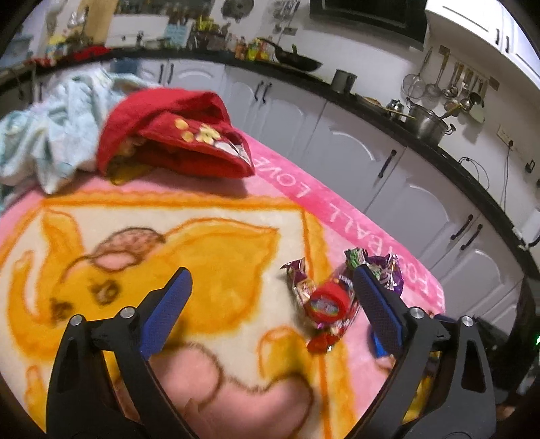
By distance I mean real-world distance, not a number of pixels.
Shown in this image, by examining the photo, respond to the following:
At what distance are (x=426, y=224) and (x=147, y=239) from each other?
2.768 ft

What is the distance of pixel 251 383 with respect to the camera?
12.0cm

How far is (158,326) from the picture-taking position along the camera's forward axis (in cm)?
7.2

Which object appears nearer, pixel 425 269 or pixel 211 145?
pixel 211 145

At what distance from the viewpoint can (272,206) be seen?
295 mm

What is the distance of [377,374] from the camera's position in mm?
143

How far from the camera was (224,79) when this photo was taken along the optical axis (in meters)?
1.178

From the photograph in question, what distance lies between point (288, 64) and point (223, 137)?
113.3cm

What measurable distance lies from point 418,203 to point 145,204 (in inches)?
32.29

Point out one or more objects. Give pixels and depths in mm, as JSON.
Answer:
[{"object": "red tube", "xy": [329, 302], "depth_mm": 149}]

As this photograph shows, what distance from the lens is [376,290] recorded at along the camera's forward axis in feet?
0.290

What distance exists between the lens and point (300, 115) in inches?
35.29

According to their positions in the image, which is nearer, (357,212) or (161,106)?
(161,106)

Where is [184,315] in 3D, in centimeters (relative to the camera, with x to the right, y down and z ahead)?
(-7.0, 8.3, 14.6)

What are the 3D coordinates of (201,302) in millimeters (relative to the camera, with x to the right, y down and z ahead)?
(-59, 75, 161)

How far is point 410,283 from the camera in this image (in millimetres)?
265

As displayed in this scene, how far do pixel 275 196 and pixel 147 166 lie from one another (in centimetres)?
20.4

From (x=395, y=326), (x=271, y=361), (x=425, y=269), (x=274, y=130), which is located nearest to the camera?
(x=395, y=326)
